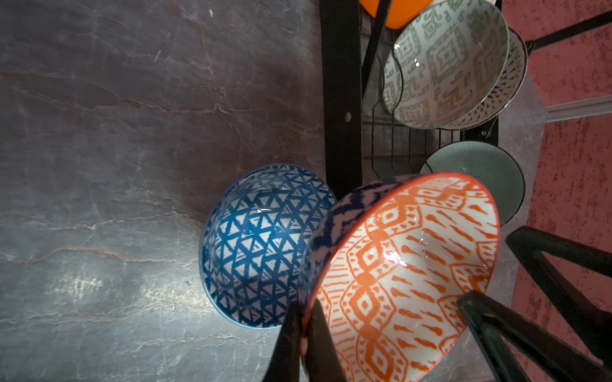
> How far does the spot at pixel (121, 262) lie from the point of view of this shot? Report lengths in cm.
about 16.0 centimetres
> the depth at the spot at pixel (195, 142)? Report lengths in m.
about 0.180 metres
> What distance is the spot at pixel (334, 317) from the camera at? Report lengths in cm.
about 13.4 centimetres
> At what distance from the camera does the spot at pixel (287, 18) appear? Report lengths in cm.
about 21.6 centimetres
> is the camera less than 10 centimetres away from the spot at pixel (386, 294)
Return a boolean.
false
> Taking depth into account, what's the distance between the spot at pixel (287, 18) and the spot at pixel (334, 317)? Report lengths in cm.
about 25.2 centimetres
